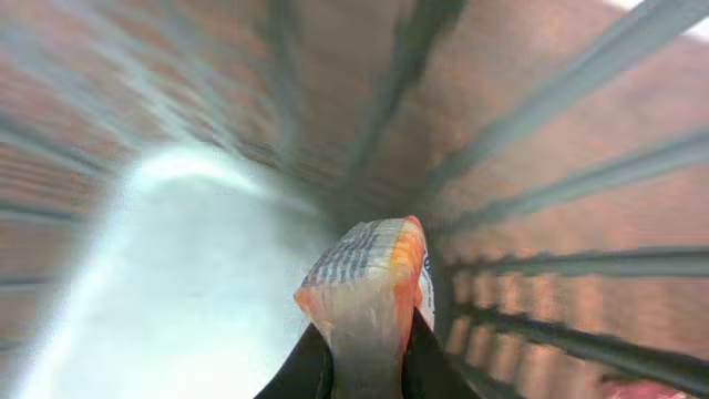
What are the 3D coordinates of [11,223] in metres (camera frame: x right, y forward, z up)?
(-0.160, 0.165, -0.011)

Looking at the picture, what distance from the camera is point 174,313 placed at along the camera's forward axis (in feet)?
0.718

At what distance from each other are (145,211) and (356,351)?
207 mm

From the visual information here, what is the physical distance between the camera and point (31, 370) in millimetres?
199

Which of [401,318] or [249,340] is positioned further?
[249,340]

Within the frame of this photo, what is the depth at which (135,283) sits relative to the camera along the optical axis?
0.218m

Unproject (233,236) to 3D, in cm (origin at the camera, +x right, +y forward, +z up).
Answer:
(-8.0, 23.1, -2.4)

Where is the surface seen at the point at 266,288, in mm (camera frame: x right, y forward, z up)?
(-58, 230, -57)

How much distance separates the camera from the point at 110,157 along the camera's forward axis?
7.99 inches

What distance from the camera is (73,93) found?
6.12 inches

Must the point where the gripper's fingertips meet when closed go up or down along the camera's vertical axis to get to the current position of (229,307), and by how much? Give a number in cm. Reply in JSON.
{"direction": "down", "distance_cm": 3.4}

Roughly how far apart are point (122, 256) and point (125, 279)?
0.047ft

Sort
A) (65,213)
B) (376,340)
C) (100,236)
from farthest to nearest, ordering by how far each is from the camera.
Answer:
(100,236), (65,213), (376,340)

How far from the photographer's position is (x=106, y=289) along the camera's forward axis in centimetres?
21.4

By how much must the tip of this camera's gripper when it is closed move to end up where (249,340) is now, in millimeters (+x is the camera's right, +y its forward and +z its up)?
(-66, 128, -54)

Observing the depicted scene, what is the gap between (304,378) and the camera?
0.061 m

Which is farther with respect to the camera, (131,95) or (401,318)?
(131,95)

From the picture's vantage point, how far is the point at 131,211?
22.3 centimetres

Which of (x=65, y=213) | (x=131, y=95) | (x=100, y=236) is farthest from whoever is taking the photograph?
(x=100, y=236)

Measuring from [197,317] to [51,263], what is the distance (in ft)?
0.277

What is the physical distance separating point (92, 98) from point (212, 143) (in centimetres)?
6.5

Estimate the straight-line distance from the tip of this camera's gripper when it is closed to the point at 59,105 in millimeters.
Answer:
162

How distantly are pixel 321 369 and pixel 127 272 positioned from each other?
0.204 meters

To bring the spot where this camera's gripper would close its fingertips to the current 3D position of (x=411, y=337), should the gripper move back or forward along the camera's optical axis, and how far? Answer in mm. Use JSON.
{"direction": "back", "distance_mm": 22}

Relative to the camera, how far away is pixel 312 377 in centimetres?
6.2

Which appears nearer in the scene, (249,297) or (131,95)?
(131,95)

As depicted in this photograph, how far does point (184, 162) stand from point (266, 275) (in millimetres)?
89
